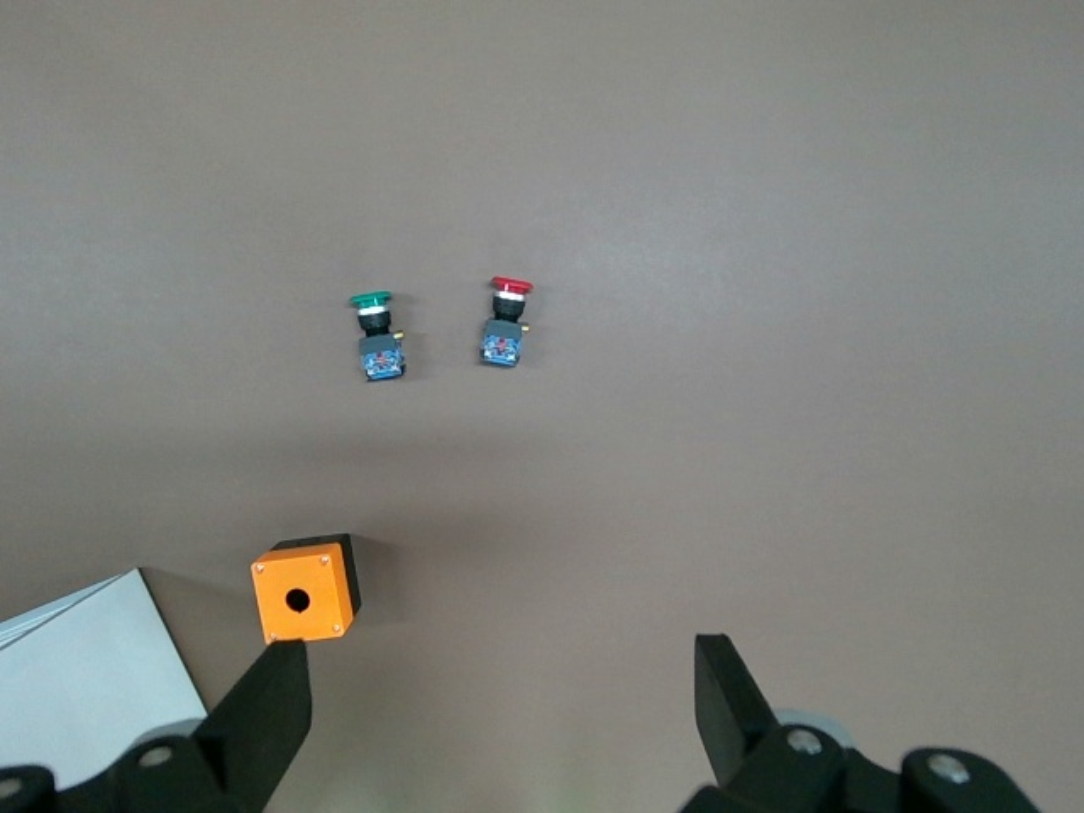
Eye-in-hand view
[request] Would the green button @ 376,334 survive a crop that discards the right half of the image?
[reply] yes
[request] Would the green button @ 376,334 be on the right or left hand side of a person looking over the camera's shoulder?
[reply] left
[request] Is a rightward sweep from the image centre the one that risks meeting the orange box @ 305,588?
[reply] no
